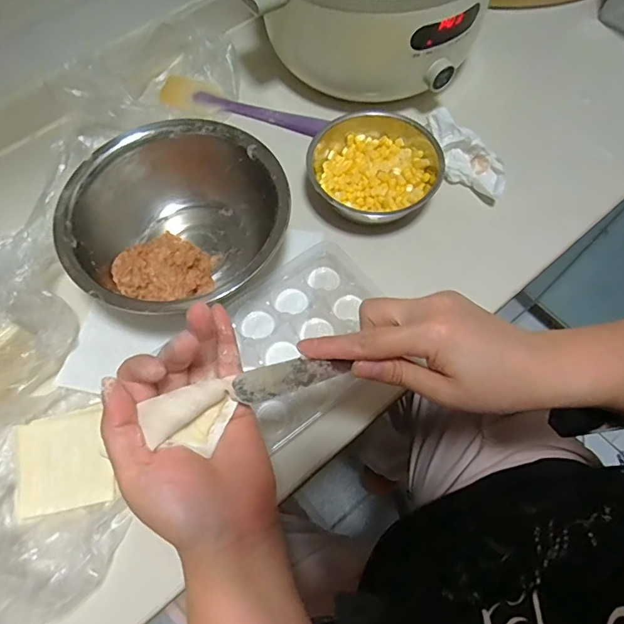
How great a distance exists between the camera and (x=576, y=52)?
65.2 centimetres

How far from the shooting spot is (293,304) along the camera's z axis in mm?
477

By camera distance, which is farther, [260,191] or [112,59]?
[112,59]

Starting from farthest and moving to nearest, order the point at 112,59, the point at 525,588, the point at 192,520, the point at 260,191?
the point at 112,59, the point at 260,191, the point at 525,588, the point at 192,520

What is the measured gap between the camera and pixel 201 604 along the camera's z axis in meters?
0.234

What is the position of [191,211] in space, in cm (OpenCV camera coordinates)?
(-13.5, -11.3, 52.3)

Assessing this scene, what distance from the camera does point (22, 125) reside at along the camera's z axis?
600 mm

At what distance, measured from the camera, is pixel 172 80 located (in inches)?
24.22

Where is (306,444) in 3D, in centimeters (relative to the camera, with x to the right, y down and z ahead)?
(-0.5, 11.9, 41.7)

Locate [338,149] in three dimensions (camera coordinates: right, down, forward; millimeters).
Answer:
(30, -190, 542)

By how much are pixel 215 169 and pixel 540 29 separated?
0.515 m

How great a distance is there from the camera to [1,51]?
560mm

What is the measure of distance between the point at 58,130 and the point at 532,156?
72.7 cm

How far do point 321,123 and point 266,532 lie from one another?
0.476m

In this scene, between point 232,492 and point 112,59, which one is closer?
point 232,492

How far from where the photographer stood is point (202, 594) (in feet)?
0.769

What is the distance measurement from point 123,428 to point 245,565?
9.4 cm

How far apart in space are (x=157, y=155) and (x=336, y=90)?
0.236 m

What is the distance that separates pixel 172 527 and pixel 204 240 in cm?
34.6

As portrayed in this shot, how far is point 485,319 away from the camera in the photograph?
288 mm

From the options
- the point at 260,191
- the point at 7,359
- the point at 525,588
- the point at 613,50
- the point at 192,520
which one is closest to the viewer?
the point at 192,520

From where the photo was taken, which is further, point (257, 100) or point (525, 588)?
point (257, 100)

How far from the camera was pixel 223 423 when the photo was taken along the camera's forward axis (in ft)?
0.878
